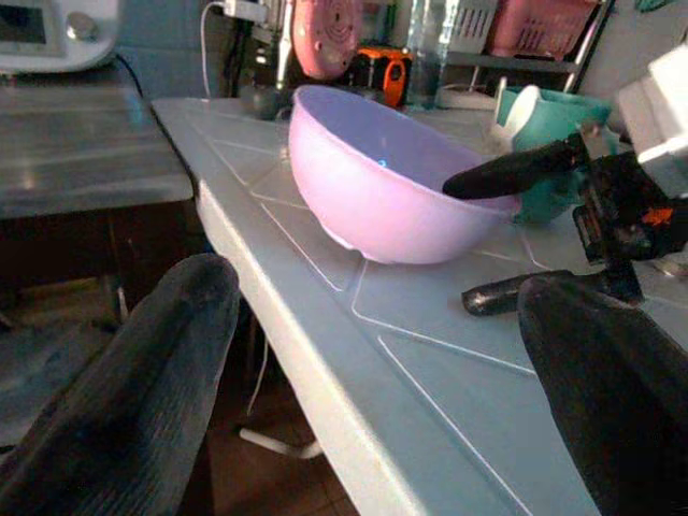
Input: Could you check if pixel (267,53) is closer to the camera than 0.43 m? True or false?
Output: False
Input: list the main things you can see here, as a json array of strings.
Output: ["pink bowl", "teal container", "tiled counter", "black gripper fingers", "clear bottle", "pink basket", "metal surface"]
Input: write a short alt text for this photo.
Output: a robot gripper tips a pink and lavender bowl on a tiled kitchen counter.
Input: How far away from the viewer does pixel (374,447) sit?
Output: 0.160 m
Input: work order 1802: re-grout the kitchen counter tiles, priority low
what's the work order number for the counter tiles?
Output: the work order number is 1802.
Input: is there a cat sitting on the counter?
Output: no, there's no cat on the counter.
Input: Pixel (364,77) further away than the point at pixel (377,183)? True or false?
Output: True
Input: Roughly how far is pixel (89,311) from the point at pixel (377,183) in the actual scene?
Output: 0.841 m
